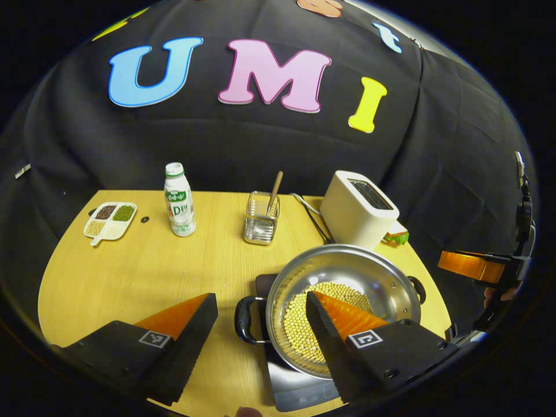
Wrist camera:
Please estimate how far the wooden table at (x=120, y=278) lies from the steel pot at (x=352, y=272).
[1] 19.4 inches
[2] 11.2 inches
1
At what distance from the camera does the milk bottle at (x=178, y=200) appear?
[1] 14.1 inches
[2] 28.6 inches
1
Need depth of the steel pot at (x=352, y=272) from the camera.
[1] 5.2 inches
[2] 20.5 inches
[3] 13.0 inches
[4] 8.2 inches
3
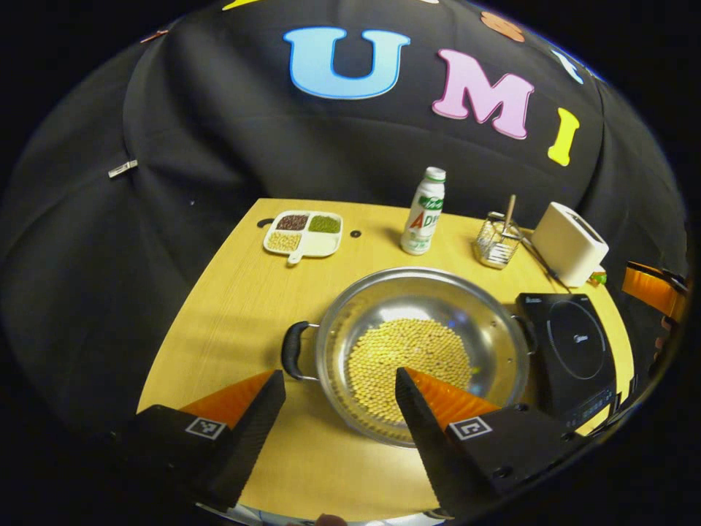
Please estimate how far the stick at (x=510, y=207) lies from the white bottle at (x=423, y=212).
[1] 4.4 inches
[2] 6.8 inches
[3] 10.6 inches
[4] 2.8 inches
3
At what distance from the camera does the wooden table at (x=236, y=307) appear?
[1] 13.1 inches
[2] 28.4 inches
1
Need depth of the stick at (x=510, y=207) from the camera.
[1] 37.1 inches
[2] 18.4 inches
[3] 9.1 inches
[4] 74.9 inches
2
